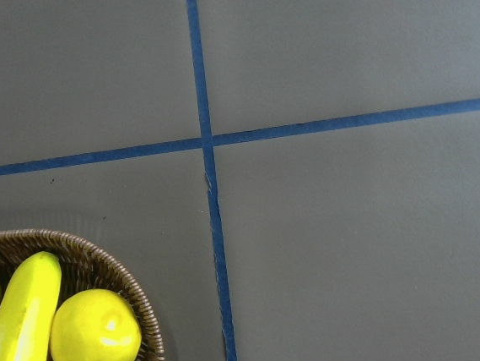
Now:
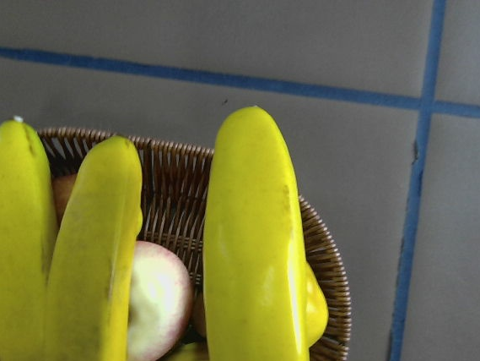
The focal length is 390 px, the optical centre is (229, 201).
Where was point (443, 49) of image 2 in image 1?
[209, 92]
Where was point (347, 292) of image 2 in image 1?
[151, 314]
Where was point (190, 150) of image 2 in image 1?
[13, 235]
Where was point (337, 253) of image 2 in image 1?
[137, 286]
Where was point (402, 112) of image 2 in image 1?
[189, 152]
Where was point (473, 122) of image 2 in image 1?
[248, 145]
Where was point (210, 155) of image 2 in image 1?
[27, 236]
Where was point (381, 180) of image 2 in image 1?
[186, 212]
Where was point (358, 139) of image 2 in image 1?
[160, 184]
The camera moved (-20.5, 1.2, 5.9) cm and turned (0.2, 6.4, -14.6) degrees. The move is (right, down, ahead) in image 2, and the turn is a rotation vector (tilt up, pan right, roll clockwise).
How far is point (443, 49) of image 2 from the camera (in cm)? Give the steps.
Same point in image 1: (209, 92)
Lens distortion: small
Without the rotation = (209, 92) rotated by (-0.2, -6.4, 14.6) degrees = (194, 86)
Parallax in x = 194 - 443 = -249 px
Pixels from centre = 194 - 229 = -35 px
Depth = (focal length · move right - pixels from centre · move ahead) / parallax = (390 · (-20.5) - (-35) · 5.9) / (-249) = (-7995 - (-206.5)) / (-249) = -7788.5 / (-249) = 31.3 cm
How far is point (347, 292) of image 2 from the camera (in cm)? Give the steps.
Same point in image 1: (151, 314)
Lens distortion: small
Without the rotation = (151, 314) rotated by (-0.2, -6.4, 14.6) degrees = (77, 289)
Parallax in x = 77 - 347 = -270 px
Pixels from centre = 77 - 229 = -152 px
Depth = (focal length · move right - pixels from centre · move ahead) / parallax = (390 · (-20.5) - (-152) · 5.9) / (-270) = (-7995 - (-896.8)) / (-270) = -7098.2 / (-270) = 26.3 cm
